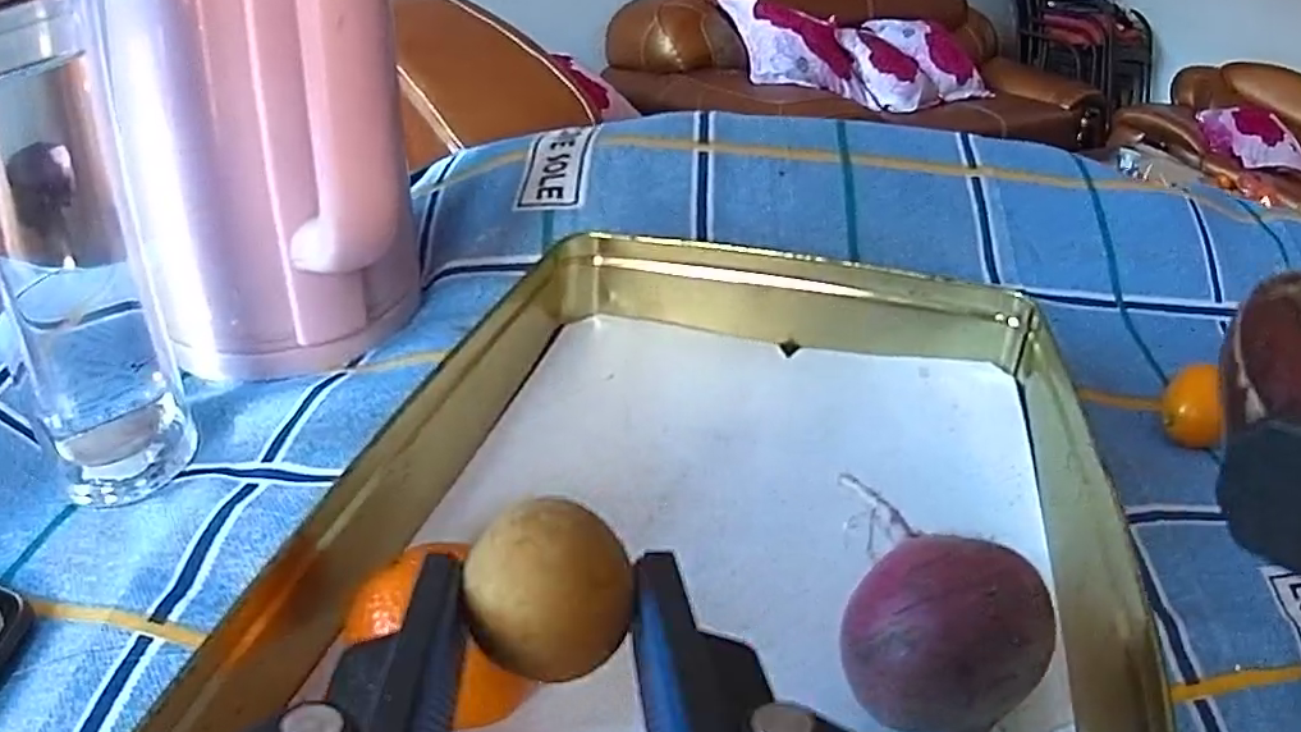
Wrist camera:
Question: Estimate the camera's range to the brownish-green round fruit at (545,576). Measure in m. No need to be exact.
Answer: about 0.10 m

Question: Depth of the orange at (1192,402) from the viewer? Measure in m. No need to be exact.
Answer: about 0.24 m

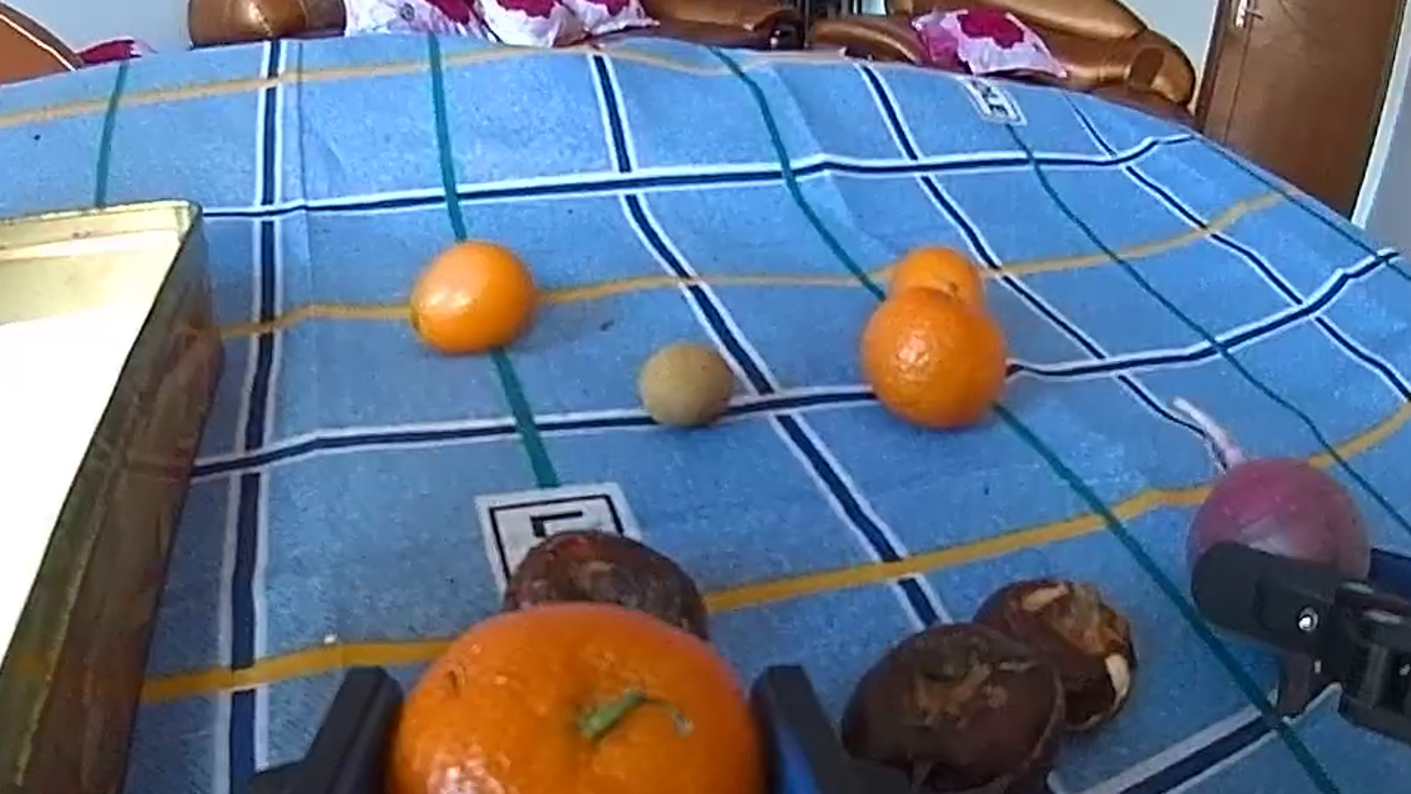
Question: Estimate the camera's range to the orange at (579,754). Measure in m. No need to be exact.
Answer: about 0.09 m

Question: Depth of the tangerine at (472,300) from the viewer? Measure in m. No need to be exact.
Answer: about 0.28 m

